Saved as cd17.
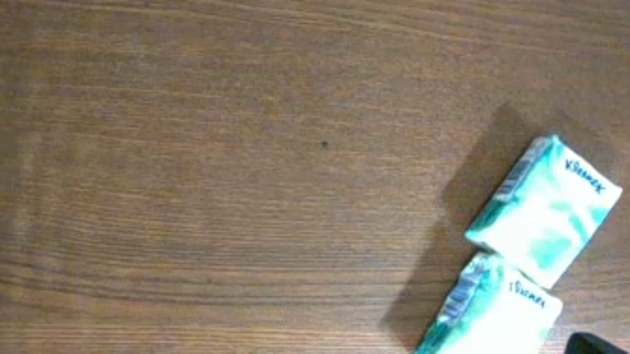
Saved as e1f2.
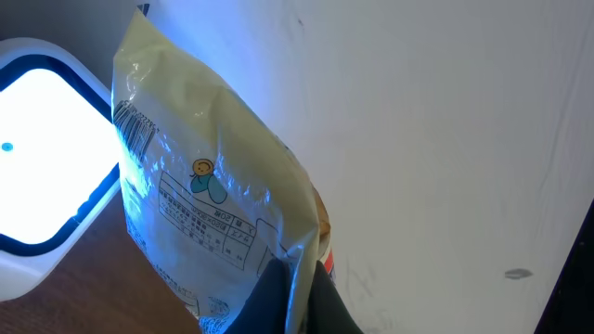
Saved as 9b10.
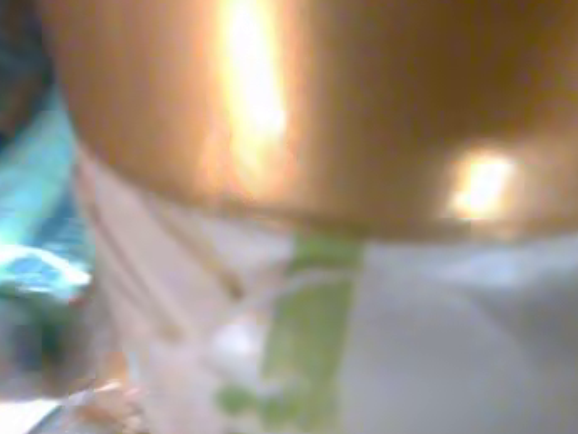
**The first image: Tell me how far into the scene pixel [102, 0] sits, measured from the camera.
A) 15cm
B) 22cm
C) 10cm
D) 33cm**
D

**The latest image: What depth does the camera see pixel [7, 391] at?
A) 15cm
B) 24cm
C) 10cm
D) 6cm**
B

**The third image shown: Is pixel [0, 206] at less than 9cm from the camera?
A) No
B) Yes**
A

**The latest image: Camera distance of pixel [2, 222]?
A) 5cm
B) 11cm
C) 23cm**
C

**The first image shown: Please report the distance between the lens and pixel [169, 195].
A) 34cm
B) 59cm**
A

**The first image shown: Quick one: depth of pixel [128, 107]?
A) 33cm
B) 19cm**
A

